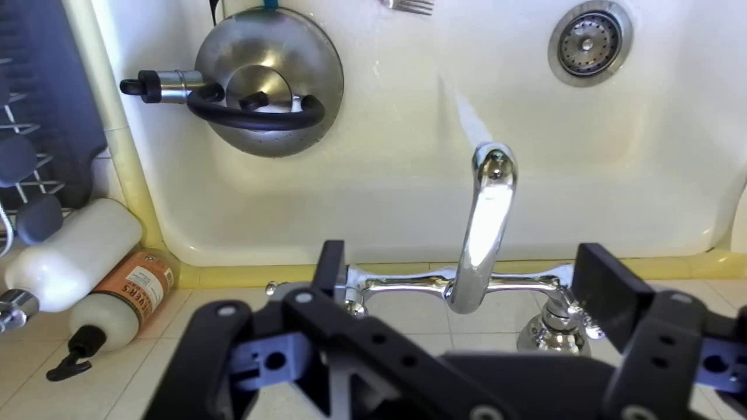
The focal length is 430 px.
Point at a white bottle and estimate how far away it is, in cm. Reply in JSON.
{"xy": [58, 269], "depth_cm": 40.9}
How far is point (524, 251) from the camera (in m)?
0.561
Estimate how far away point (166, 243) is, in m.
0.558
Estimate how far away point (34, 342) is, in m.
0.485
